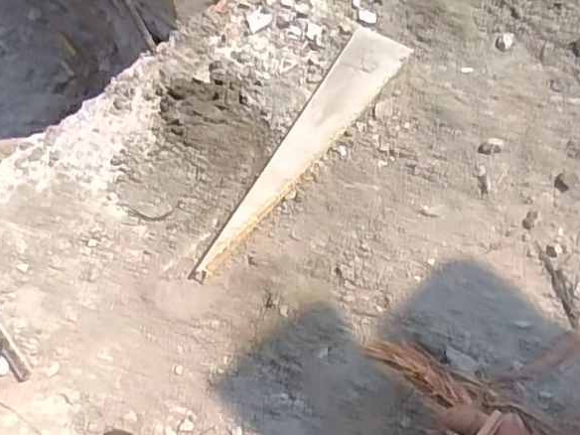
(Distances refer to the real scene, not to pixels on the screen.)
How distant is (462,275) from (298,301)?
14.9 cm

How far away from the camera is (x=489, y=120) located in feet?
1.960

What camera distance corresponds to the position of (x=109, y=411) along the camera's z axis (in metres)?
0.475

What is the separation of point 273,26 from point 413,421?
432 mm

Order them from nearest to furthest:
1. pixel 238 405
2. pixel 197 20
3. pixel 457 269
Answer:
pixel 238 405, pixel 457 269, pixel 197 20

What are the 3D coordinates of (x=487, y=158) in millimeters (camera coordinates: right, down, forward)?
(190, -57, 573)

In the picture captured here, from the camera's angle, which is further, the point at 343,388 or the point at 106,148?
the point at 106,148

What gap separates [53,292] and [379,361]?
28.9 centimetres

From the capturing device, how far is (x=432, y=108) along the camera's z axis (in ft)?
1.977

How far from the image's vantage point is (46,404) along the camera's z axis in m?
0.481

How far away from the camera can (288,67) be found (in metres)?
0.631

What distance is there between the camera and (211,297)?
20.23 inches

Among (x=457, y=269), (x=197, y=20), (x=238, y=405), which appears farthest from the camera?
(x=197, y=20)

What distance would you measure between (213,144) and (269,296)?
0.552 ft

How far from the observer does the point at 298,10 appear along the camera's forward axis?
0.652 m

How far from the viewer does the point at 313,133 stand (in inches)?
22.60

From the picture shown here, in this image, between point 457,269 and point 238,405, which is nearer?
point 238,405

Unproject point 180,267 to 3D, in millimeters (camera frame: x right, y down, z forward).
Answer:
(-98, 45, 531)

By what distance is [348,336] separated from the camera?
49.4 centimetres

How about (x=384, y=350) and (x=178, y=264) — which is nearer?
(x=384, y=350)

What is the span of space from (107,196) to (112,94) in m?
0.123

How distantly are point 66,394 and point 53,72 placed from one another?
1.900 feet

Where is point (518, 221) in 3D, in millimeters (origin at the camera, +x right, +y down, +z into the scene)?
(210, 4, 544)
